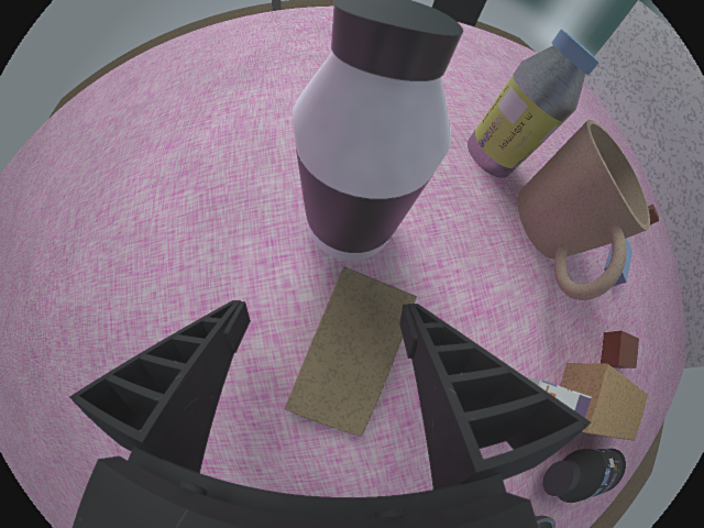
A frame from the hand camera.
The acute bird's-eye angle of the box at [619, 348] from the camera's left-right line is 16°.
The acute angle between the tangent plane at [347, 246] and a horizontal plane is 90°.
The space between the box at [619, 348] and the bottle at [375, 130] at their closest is 9.5 in.
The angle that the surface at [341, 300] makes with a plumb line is 90°.
